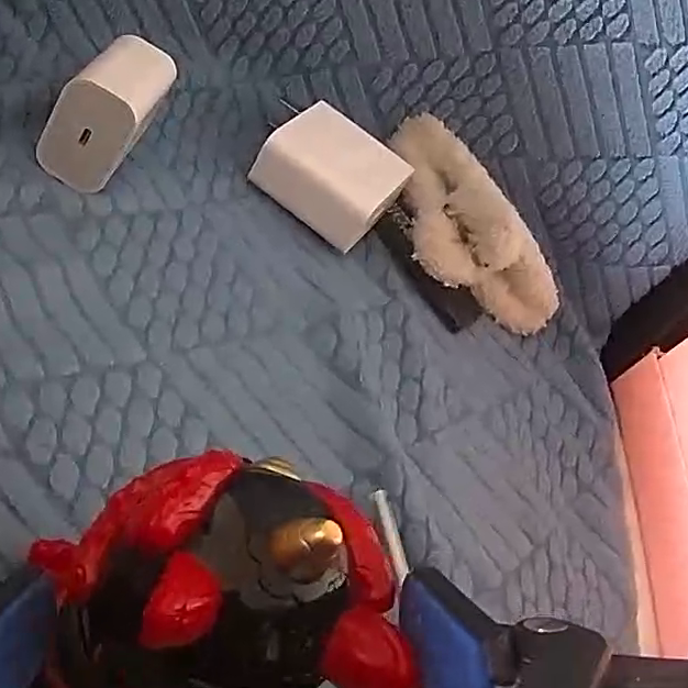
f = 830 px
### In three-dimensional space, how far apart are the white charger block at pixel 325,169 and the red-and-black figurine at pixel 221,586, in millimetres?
~234 millimetres

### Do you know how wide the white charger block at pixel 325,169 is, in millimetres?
About 55 millimetres across.

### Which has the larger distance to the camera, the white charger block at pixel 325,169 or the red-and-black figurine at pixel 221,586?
Probably the white charger block.

